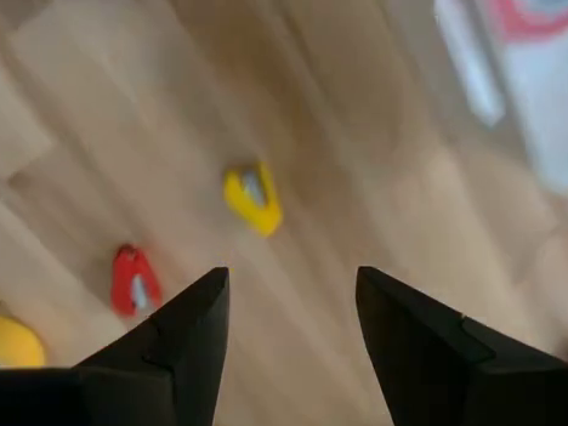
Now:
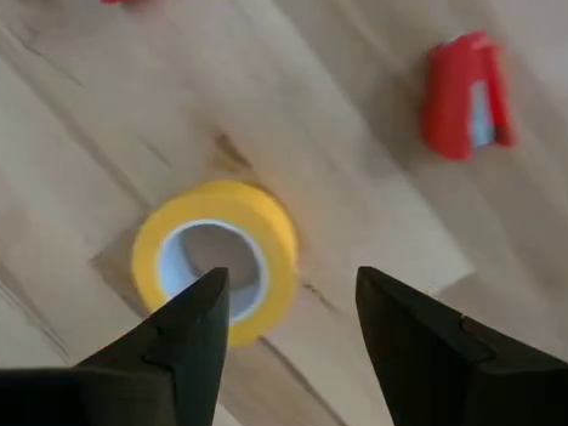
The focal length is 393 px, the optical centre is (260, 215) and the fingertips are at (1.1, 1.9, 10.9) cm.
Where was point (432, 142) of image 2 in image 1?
[116, 303]
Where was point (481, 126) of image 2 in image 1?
[141, 298]
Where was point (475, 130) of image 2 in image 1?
[138, 299]
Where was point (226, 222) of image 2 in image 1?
out of view
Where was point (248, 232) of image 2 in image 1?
out of view
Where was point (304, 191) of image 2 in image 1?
[45, 320]
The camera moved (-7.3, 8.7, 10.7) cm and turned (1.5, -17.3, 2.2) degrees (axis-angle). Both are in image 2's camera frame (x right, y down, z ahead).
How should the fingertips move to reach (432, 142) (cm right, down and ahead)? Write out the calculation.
Same point in image 1: (116, 303)
Lens distortion: small
With the camera's turn undone = (116, 303) rotated by (-1.5, 17.3, -2.2) degrees = (244, 311)
Parallax in x = 244 − 432 = -188 px
Pixels from centre = 244 − 260 = -16 px
Depth = (focal length × move right − pixels from centre × move ahead) ÷ parallax = (393 × (-7.3) − (-16) × 10.7) ÷ (-188) = (-2868.9 − (-171.2)) ÷ (-188) = -2697.7 ÷ (-188) = 14.3 cm
Right of the camera = (x − centre x) × depth ÷ focal length = (432 − 260) × 14.3 ÷ 393 = 6.3 cm
Down from the camera = (y − centre y) × depth ÷ focal length = (142 − 215) × 14.3 ÷ 393 = -2.7 cm
From the fingertips = (right, down, depth) − fingertips = (6.3, -2.7, 14.3) − (1.1, 1.9, 10.9) = (5.2, -4.6, 3.4) cm
Between the fingers? no
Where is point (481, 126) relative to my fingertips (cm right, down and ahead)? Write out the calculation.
Same point in image 1: (141, 298)
Lens distortion: small
With the camera's turn undone = (141, 298) rotated by (-1.5, 17.3, -2.2) degrees = (266, 307)
Parallax in x = 266 − 481 = -215 px
Pixels from centre = 266 − 260 = 6 px
Depth = (focal length × move right − pixels from centre × move ahead) ÷ parallax = (393 × (-7.3) − 6 × 10.7) ÷ (-215) = (-2868.9 − 64.2) ÷ (-215) = -2933.1 ÷ (-215) = 13.6 cm
Right of the camera = (x − centre x) × depth ÷ focal length = (481 − 260) × 13.6 ÷ 393 = 7.6 cm
Down from the camera = (y − centre y) × depth ÷ focal length = (126 − 215) × 13.6 ÷ 393 = -3.1 cm
From the fingertips = (right, down, depth) − fingertips = (7.6, -3.1, 13.6) − (1.1, 1.9, 10.9) = (6.5, -5.0, 2.7) cm
Between the fingers? no
